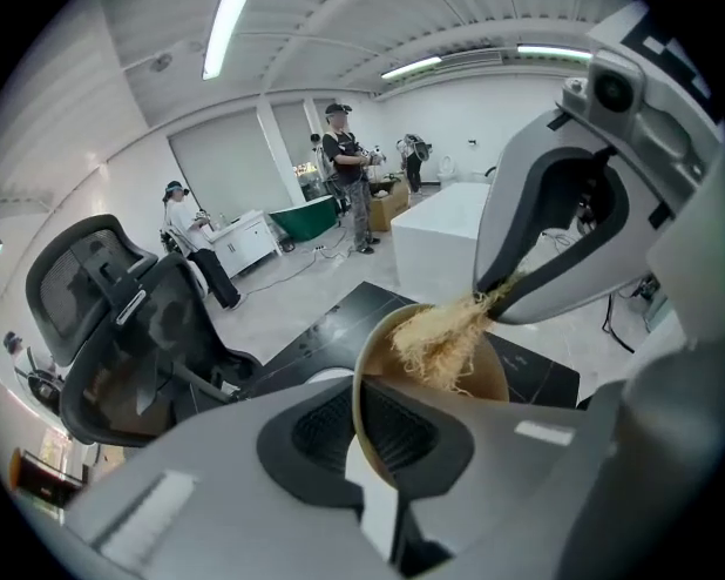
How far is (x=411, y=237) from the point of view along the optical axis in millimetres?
1164

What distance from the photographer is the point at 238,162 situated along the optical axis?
2.223 meters

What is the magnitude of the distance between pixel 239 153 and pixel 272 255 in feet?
6.259

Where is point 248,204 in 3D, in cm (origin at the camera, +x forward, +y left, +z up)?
(258.2, 197.7, 148.1)

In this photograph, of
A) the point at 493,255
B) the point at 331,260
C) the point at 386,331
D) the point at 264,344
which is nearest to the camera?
the point at 493,255

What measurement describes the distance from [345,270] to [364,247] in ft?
1.380

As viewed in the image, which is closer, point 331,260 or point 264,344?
point 264,344

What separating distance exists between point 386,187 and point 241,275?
265.8cm

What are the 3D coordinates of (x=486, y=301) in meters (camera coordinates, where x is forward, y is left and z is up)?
(0.073, -0.058, -0.005)

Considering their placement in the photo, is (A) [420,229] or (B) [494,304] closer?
(B) [494,304]

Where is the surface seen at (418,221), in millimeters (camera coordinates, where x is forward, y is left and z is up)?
(1149, -384, 473)

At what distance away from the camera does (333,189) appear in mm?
3055

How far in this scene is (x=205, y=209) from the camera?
2.125 m

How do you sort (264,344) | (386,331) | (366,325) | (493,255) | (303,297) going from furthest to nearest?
(303,297)
(264,344)
(366,325)
(386,331)
(493,255)

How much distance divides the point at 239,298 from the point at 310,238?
152.4 centimetres

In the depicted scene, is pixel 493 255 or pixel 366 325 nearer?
pixel 493 255

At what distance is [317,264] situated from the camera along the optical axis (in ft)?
7.257

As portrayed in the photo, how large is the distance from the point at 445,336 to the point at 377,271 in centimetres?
174.1

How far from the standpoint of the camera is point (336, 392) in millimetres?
84

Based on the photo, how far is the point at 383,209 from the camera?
2.292 m

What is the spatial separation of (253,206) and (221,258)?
46.30 inches

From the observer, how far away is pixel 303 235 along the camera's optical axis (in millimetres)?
2856

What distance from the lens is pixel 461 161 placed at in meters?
3.066
